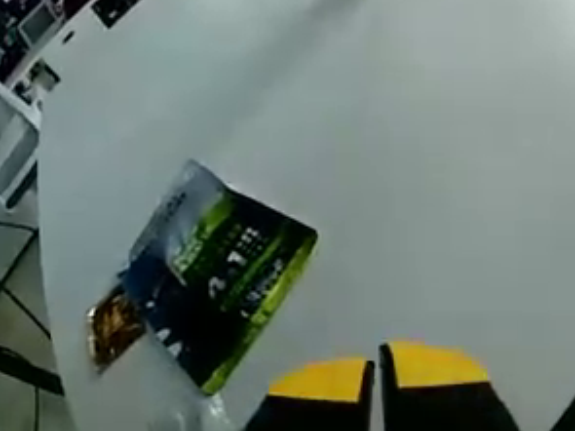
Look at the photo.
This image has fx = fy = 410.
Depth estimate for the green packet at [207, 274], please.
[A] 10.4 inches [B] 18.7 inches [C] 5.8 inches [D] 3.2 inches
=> A
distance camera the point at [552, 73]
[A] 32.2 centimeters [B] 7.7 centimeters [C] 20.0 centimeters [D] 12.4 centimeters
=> C
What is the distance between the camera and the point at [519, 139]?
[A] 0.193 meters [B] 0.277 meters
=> A
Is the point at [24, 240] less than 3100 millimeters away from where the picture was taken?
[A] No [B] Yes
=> B
